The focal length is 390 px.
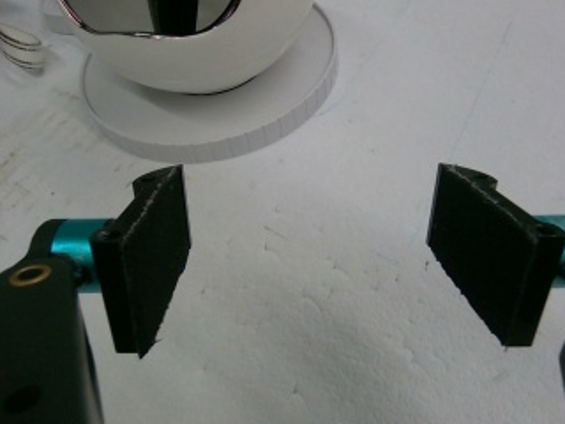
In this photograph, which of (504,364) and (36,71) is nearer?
(504,364)

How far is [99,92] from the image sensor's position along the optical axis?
23.7 centimetres

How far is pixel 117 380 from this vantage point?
15.7 centimetres

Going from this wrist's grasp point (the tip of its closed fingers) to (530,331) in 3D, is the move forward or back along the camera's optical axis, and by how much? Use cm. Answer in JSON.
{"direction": "back", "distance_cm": 3.3}

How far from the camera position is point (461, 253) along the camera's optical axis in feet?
0.31

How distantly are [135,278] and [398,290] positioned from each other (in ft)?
0.40

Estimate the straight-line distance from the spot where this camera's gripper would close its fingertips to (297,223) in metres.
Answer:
0.08

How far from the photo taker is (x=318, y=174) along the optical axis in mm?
205

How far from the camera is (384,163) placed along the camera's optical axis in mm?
205

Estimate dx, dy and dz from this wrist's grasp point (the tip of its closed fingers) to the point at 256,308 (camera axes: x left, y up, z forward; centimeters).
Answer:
(1.9, -3.6, 5.6)

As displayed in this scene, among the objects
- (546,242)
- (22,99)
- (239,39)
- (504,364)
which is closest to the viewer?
(546,242)

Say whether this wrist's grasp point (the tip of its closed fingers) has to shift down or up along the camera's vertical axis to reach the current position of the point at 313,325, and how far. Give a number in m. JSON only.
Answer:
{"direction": "down", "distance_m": 0.042}

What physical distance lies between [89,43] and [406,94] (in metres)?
0.17

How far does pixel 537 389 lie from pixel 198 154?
0.18m

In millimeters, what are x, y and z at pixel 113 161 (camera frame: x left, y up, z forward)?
(98, 29, 222)

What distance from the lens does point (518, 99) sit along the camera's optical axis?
0.726ft

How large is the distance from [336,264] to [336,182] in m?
0.05

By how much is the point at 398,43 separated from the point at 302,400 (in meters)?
0.23

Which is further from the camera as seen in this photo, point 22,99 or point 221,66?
point 22,99

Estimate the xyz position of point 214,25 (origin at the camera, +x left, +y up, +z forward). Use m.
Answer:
(0.029, 0.079, 0.162)

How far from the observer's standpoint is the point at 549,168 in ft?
0.64

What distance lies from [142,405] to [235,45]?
15.8 cm

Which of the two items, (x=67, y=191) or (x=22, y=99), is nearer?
(x=67, y=191)

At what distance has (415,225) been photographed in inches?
7.23

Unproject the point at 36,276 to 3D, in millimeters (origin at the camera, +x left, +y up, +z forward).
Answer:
(47, -12, 72)

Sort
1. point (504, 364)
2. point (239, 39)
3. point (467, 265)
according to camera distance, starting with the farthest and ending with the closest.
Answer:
point (239, 39) → point (504, 364) → point (467, 265)

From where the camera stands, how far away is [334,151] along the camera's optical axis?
8.35 inches
